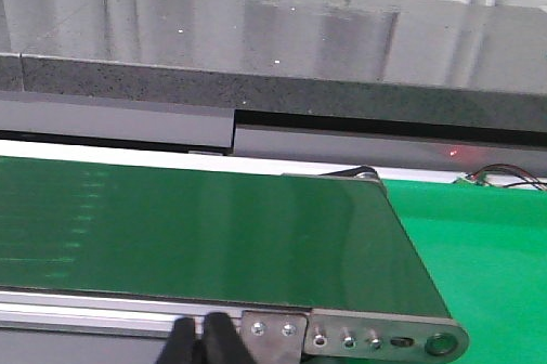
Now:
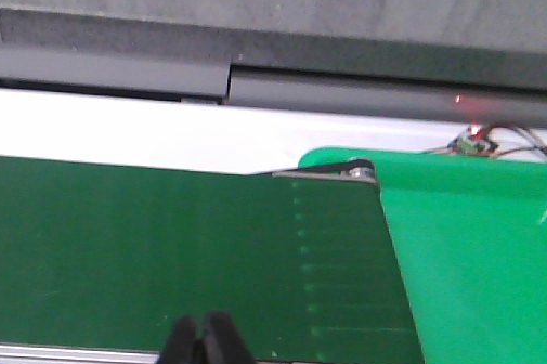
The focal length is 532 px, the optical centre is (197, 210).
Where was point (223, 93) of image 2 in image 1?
[228, 145]
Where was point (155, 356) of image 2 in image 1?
[167, 303]
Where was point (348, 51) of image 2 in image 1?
[344, 95]
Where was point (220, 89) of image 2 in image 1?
[225, 141]
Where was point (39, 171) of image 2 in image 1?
[53, 167]
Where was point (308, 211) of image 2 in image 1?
[317, 200]
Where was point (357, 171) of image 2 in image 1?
[363, 175]
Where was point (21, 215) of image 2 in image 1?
[34, 195]
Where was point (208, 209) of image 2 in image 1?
[218, 196]
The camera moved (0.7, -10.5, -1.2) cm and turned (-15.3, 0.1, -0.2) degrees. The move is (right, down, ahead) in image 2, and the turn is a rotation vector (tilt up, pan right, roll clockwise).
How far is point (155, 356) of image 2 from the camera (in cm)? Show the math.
Same point in image 1: (167, 303)
Lens distortion: small
Without the rotation = (167, 303) rotated by (15.3, -0.1, 0.2) degrees = (166, 160)
Shift in y = 160 - 356 = -196 px
Pixels from centre = 160 - 210 = -50 px
Depth = (focal length · move down - pixels from centre · move ahead) / shift = (532 · (-10.5) - (-50) · (-1.2)) / (-196) = (-5586 - 60) / (-196) = -5646 / (-196) = 28.8 cm
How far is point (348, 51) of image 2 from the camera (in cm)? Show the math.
Same point in image 1: (344, 95)
Lens distortion: small
Without the rotation = (344, 95) rotated by (15.3, -0.1, 0.2) degrees = (359, -66)
Shift in y = -66 - 51 = -117 px
Pixels from centre = -66 - 210 = -276 px
Depth = (focal length · move down - pixels from centre · move ahead) / shift = (532 · (-10.5) - (-276) · (-1.2)) / (-117) = (-5586 - 331.2) / (-117) = -5917.2 / (-117) = 50.6 cm
